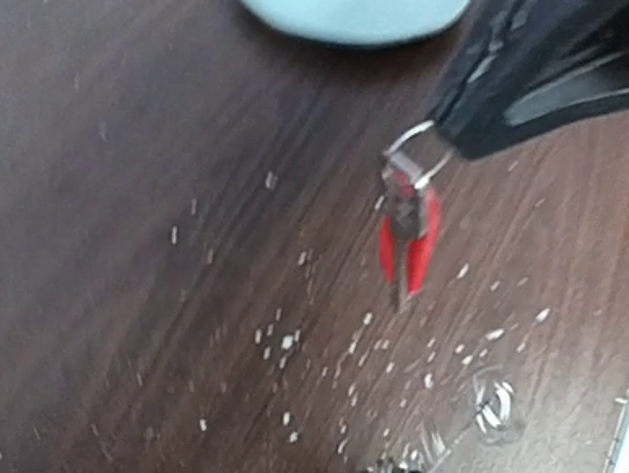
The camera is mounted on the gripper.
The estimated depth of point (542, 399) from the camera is 0.269 m.
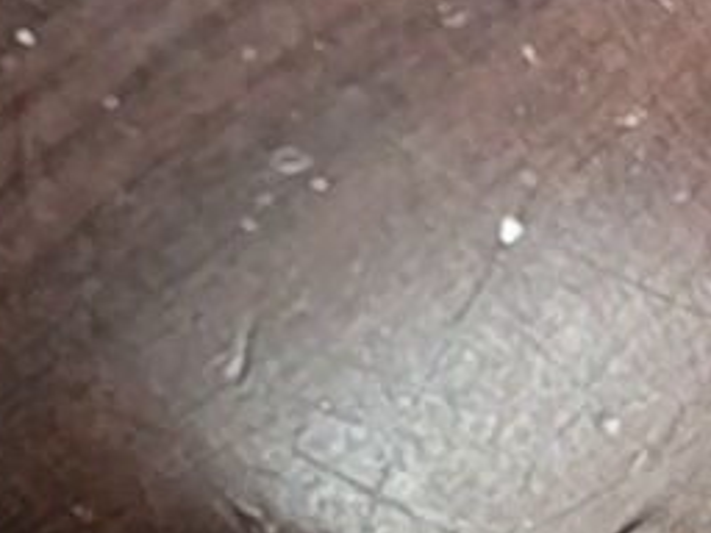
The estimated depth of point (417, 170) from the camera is 0.102 m.
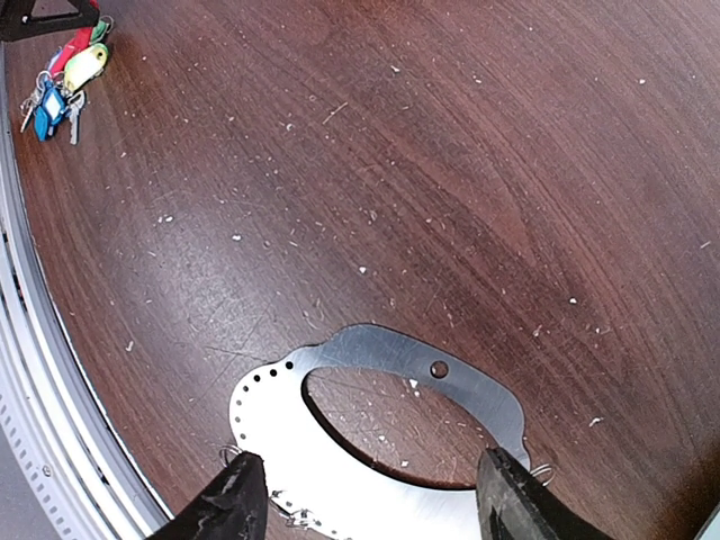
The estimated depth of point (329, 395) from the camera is 0.186 m.
